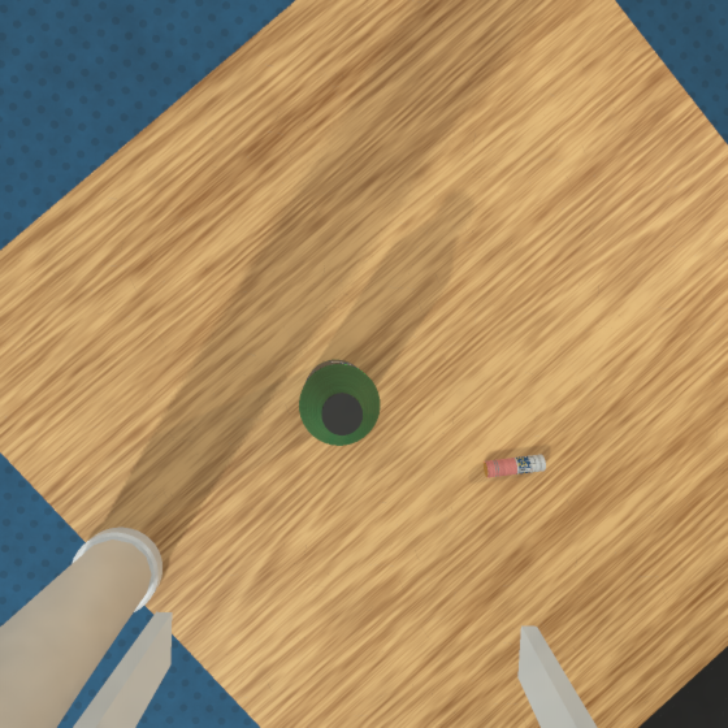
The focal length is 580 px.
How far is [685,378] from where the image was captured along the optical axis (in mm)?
660

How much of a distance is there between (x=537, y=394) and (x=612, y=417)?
0.092 metres

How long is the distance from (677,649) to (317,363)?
1.748ft

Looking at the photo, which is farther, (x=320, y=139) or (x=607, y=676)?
(x=607, y=676)

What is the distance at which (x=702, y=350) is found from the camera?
66.0 cm

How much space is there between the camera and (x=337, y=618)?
642 millimetres

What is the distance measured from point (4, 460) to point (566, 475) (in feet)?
3.960

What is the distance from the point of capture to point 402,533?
0.644m

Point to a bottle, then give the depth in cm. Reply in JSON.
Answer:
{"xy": [338, 406], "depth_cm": 41.9}

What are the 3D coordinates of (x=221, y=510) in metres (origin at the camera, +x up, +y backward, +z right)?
(-0.159, -0.629, -0.155)

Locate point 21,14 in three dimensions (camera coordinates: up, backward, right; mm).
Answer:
(755, -1251, -741)

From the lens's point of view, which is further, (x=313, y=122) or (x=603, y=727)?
(x=603, y=727)

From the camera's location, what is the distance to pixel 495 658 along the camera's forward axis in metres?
0.657

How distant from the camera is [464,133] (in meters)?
0.632

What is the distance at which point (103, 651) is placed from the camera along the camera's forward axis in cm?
47.4

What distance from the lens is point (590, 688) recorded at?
2.184 feet

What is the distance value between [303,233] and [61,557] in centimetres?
107.9

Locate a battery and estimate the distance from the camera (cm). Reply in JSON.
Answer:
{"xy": [514, 466], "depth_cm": 63.1}
